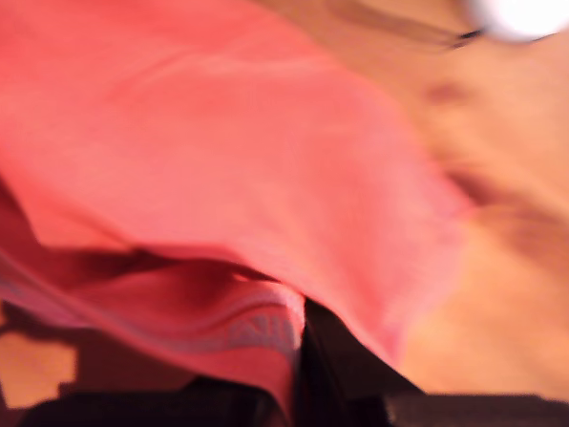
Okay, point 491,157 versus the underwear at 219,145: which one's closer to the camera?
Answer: underwear at 219,145
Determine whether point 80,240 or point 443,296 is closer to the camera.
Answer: point 80,240
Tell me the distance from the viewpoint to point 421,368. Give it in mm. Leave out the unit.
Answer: 203
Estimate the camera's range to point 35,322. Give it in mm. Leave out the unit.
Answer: 177
